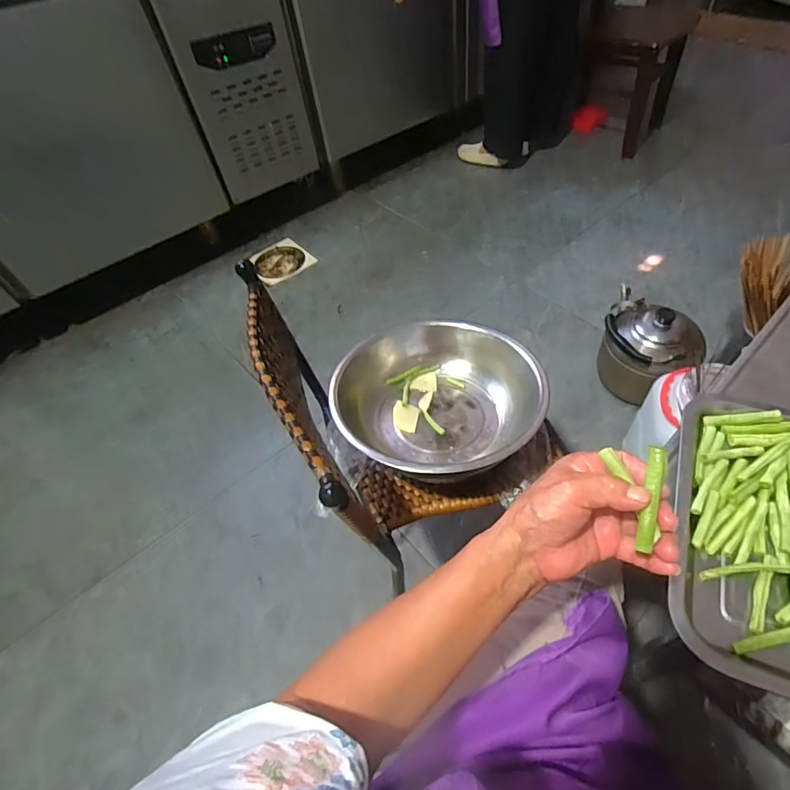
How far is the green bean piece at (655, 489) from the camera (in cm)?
30.0
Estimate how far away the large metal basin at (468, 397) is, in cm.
66.1
